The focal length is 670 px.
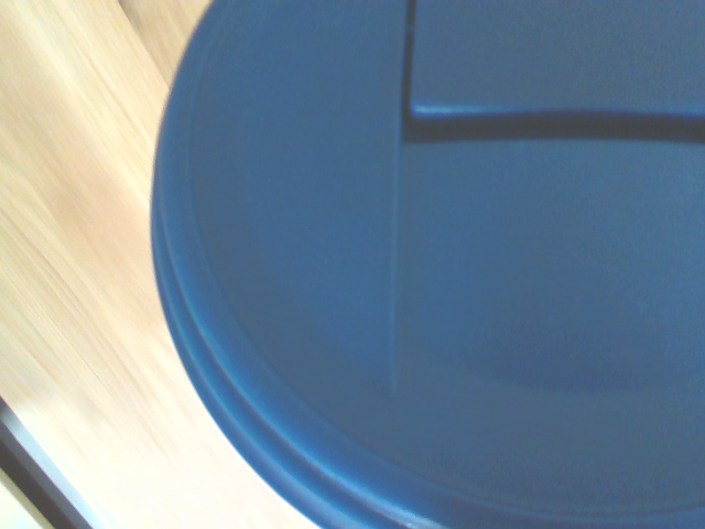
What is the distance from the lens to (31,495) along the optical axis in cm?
48.0

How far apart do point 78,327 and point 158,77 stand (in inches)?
6.74

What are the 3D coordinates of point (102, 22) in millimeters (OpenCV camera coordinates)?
(-138, -135, 374)

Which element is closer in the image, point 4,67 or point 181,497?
point 4,67

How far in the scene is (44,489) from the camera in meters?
0.479

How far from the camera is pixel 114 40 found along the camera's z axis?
1.237ft

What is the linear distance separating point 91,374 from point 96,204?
118 millimetres

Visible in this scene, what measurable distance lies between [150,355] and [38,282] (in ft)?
0.274

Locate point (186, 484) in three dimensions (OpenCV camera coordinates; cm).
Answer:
(-11.9, 15.7, 48.3)

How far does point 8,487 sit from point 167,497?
109mm

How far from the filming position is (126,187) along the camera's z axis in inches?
16.06

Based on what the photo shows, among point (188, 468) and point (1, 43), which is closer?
point (1, 43)

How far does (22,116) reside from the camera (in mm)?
389

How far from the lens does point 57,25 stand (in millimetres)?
372

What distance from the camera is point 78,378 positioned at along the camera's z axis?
1.479 ft

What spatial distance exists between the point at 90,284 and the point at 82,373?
6.4 centimetres

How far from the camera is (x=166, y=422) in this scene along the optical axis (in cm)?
46.5

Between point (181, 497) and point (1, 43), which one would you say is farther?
point (181, 497)

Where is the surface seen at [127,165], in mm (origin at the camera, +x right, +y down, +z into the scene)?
(-135, -60, 403)

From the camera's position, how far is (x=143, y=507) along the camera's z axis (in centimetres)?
48.8

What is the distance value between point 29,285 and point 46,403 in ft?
0.282
